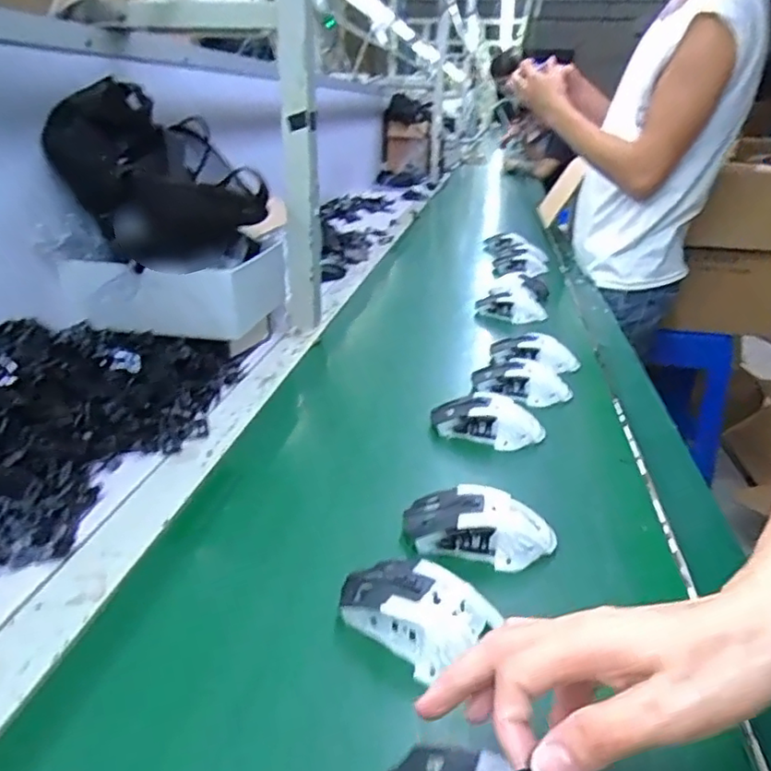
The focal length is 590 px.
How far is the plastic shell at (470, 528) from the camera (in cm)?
46.1
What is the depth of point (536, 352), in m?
0.783
